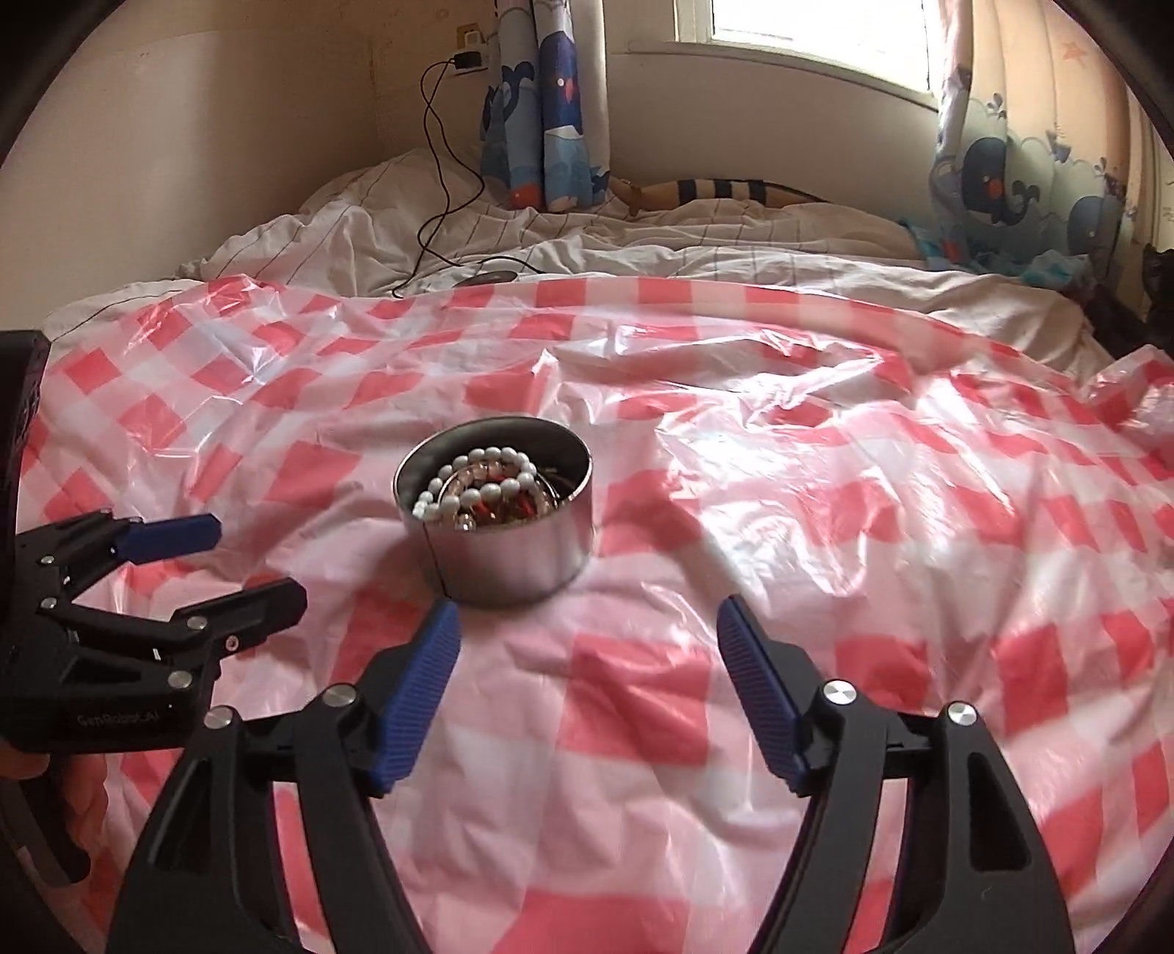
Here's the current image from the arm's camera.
est. distance the tin at (x=514, y=566) to the beads at (x=485, y=485): 4 cm.
width across the tin: 8 cm.
